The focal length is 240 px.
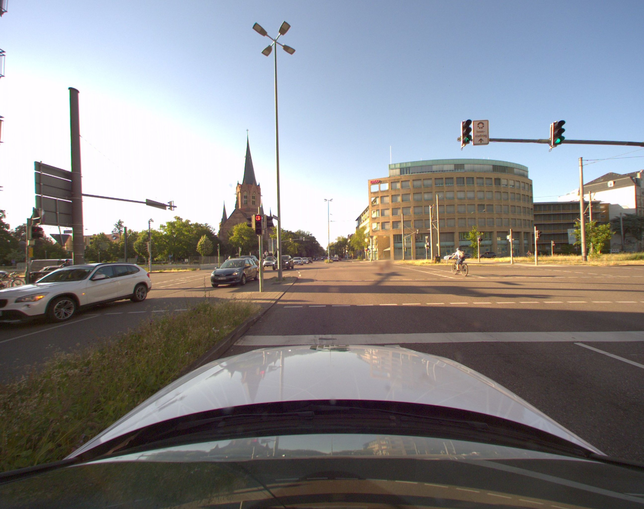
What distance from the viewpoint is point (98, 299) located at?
24.7ft

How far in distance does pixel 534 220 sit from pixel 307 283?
86650 millimetres

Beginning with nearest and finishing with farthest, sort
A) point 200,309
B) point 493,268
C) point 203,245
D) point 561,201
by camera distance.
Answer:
point 200,309 < point 493,268 < point 203,245 < point 561,201

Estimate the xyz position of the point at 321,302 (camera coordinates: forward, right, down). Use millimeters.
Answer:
(7742, -171, 1558)

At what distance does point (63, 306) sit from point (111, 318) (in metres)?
1.34

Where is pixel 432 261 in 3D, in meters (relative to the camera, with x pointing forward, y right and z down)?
(30.14, 13.25, 1.03)

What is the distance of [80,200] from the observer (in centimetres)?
1414

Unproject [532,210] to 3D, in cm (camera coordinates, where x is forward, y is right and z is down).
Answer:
(6972, 5948, -1223)

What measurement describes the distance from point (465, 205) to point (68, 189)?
7050cm

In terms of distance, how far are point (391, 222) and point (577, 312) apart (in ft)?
199

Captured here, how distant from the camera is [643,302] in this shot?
693cm

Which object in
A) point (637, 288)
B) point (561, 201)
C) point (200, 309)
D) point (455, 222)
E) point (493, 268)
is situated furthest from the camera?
point (561, 201)

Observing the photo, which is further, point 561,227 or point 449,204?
point 561,227

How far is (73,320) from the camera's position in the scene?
6.64 meters

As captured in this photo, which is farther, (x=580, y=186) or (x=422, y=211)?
(x=422, y=211)

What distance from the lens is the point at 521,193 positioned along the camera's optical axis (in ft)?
220

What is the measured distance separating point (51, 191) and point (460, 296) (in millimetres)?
20895

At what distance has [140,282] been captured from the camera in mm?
9313

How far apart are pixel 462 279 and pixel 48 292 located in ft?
52.8

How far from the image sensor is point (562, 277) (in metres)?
12.9

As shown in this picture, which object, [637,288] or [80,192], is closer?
[637,288]

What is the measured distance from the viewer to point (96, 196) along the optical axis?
15.2m

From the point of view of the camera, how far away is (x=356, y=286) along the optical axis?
10860 millimetres
